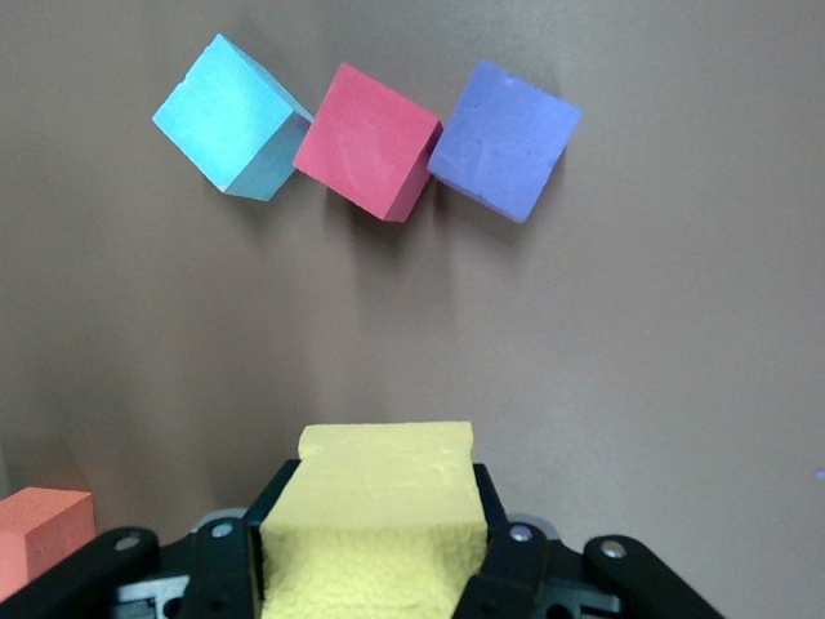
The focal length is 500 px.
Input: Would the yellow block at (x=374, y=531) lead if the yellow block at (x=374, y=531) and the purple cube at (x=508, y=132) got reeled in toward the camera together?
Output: yes
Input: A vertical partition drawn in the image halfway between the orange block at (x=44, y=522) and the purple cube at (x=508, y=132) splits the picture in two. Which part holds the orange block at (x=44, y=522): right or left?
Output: left
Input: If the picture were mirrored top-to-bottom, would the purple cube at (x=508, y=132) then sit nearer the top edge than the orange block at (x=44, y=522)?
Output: no
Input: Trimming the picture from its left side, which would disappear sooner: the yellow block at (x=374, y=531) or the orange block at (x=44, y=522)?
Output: the orange block
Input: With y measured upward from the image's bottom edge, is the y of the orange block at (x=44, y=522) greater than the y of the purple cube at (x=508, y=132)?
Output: no
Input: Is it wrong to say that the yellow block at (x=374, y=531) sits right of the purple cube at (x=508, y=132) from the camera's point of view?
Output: yes
